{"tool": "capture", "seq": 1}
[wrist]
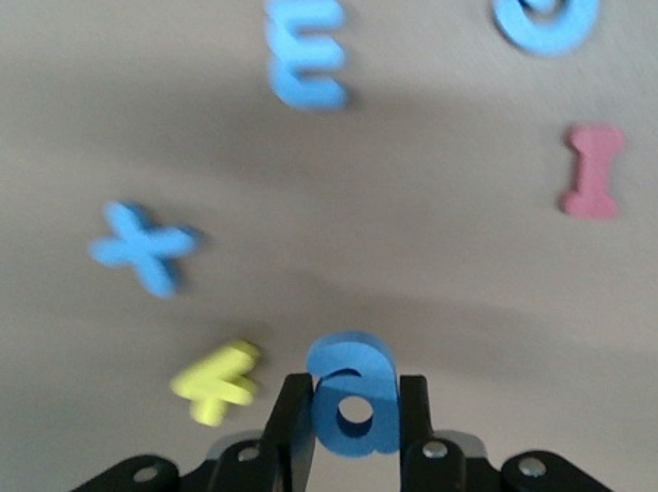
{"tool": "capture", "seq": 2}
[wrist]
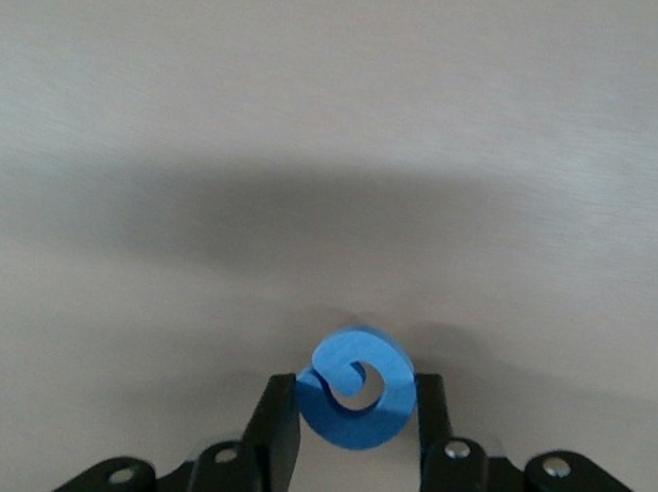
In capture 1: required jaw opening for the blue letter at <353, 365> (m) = 0.022
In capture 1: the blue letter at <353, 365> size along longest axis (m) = 0.034
